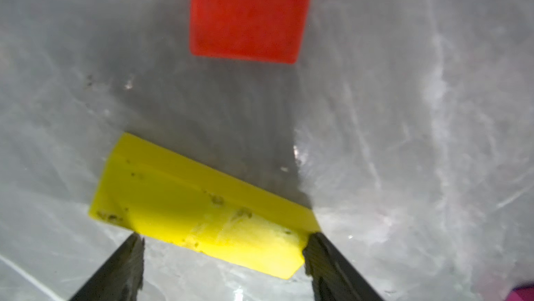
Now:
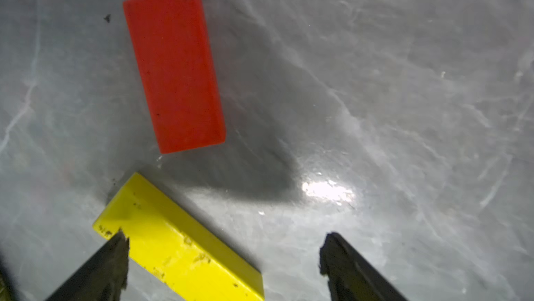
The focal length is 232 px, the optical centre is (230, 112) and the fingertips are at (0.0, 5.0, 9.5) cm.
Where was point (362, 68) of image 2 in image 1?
[490, 18]
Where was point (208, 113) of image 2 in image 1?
[289, 8]
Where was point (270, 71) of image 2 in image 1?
out of view
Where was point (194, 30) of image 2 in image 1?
out of view
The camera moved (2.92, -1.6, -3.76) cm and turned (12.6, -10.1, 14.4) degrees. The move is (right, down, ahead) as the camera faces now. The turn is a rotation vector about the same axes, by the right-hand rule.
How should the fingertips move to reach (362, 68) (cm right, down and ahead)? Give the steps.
Same point in image 1: (490, 18)
Lens distortion: small
Without the rotation = (490, 18) rotated by (-12.6, 10.1, -14.4) degrees = (535, -14)
Disparity in x = 535 - 362 = 173 px
Pixels from centre = 535 - 230 = 305 px
Depth = (focal length * move right - pixels from centre * move ahead) / disparity = (232 * 2.92 - 305 * (-3.76)) / 173 = (677.44 - (-1146.8)) / 173 = 1824.24 / 173 = 10.5 cm
Right of the camera = (x - centre x) * depth / focal length = (362 - 230) * 10.5 / 232 = 6.0 cm
Down from the camera = (y - centre y) * depth / focal length = (68 - 112) * 10.5 / 232 = -2.0 cm
Offset = (right, down, depth) - fingertips = (6.0, -2.0, 10.5) - (0.0, 5.0, 9.5) = (6.0, -7.0, 1.0) cm
Is that point where the fingertips would close? no
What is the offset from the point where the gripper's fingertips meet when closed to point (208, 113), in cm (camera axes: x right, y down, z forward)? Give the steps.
Same point in image 1: (289, 8)
Lens distortion: small
Without the rotation = (289, 8) rotated by (-12.6, 10.1, -14.4) degrees = (307, 45)
Disparity in x = 307 - 208 = 99 px
Pixels from centre = 307 - 230 = 77 px
Depth = (focal length * move right - pixels from centre * move ahead) / disparity = (232 * 2.92 - 77 * (-3.76)) / 99 = (677.44 - (-289.52)) / 99 = 966.96 / 99 = 9.8 cm
Right of the camera = (x - centre x) * depth / focal length = (208 - 230) * 9.8 / 232 = -0.9 cm
Down from the camera = (y - centre y) * depth / focal length = (113 - 112) * 9.8 / 232 = 0.0 cm
Offset = (right, down, depth) - fingertips = (-0.9, 0.0, 9.8) - (0.0, 5.0, 9.5) = (-0.9, -5.0, 0.3) cm
Is that point where the fingertips would close? no
